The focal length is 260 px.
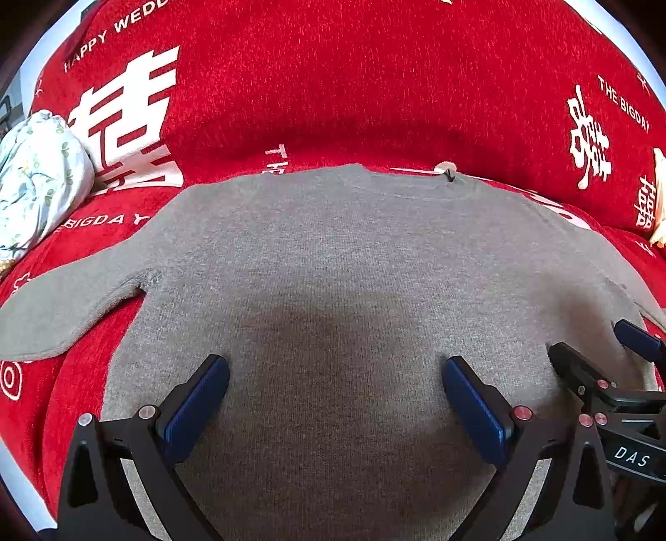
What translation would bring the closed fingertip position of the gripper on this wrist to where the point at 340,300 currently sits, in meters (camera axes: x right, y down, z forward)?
(0.003, -0.026, 0.005)

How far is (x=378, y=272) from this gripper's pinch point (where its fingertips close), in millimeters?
53

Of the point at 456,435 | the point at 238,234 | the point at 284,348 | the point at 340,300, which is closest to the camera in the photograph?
the point at 456,435

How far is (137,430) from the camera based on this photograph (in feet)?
0.168

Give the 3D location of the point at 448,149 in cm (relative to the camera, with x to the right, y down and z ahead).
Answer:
(16.0, -19.0, 30.3)

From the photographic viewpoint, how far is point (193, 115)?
27.0cm

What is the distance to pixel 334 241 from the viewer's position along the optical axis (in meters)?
0.174

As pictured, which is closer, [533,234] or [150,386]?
[150,386]

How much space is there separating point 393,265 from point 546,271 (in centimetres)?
13.4

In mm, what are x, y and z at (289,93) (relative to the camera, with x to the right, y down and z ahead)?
(-58, -240, 254)

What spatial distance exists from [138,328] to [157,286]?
0.032m

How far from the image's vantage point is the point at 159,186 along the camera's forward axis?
0.343 metres

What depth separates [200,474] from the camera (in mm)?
71

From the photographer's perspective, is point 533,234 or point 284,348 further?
point 533,234

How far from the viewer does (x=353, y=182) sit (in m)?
0.250

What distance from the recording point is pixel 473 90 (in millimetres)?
232

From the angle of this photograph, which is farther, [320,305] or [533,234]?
[533,234]

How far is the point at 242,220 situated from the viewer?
0.631ft

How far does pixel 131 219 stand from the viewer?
0.262 m

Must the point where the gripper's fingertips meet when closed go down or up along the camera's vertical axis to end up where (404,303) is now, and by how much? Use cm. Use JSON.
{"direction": "up", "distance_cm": 2.4}

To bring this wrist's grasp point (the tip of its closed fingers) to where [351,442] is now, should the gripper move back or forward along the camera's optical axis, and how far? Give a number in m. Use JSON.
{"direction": "back", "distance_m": 0.045}

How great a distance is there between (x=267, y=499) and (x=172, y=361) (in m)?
0.078

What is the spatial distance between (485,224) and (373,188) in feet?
0.381

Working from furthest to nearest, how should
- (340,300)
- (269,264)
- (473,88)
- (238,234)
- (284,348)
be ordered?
(473,88) → (238,234) → (269,264) → (340,300) → (284,348)

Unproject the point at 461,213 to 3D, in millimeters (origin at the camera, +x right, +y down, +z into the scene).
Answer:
(118, -66, 213)

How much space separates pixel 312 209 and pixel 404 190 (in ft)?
0.345

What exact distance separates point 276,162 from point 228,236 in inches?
8.82
